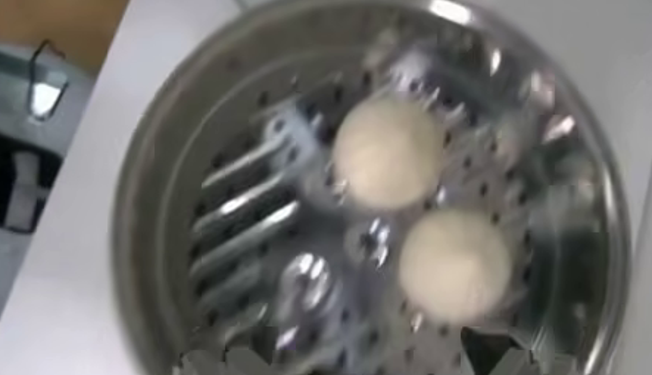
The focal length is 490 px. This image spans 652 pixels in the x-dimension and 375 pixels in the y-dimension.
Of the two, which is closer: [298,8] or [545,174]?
[298,8]

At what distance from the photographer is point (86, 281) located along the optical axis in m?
0.466

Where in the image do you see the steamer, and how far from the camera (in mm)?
(143, 202), 282 mm

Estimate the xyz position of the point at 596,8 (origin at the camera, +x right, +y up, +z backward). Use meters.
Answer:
(0.310, 0.205, -0.559)

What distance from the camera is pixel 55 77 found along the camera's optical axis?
1065 mm

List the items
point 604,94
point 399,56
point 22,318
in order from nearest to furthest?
point 399,56, point 22,318, point 604,94

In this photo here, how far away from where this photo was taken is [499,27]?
0.962 ft

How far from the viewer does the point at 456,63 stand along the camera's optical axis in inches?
13.76

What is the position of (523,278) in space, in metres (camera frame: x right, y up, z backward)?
(0.142, -0.066, -0.342)

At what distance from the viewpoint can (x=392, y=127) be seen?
0.309 meters

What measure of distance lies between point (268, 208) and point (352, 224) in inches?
2.32

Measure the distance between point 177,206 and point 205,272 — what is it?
0.048 meters

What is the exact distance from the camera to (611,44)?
0.549 metres

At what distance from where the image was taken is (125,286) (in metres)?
0.255

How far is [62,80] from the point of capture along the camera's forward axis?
106.2cm

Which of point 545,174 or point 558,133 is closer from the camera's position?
point 558,133

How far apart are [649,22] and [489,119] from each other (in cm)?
34.9

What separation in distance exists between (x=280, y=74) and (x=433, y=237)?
159 mm
